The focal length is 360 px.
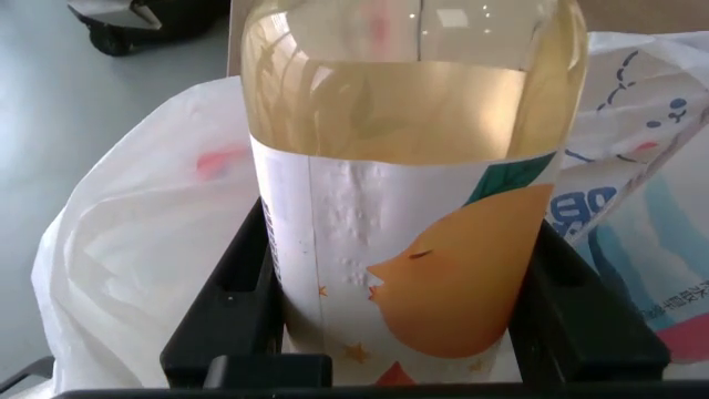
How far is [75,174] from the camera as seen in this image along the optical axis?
0.998 metres

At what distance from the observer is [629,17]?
277mm

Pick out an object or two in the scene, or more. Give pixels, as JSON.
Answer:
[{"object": "bag", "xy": [122, 245]}, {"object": "yellow bottle", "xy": [410, 222]}]

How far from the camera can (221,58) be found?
4.206 ft
